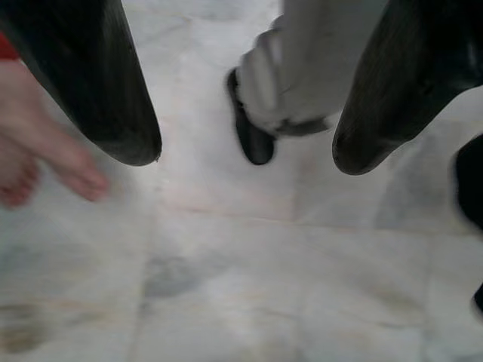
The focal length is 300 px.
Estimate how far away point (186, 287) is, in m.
0.57
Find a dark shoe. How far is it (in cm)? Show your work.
Position in the image: (257, 143)
Edges: (228, 91), (268, 162)
Apparent size = sqrt((268 - 228)**2 + (162 - 91)**2) = 81 px
Real size ~ 15.3 cm
Depth = focal length * real size / apparent size = 300 * 15.3 / 81 = 56.7 cm
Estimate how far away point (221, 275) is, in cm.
57.6
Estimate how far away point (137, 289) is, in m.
0.56
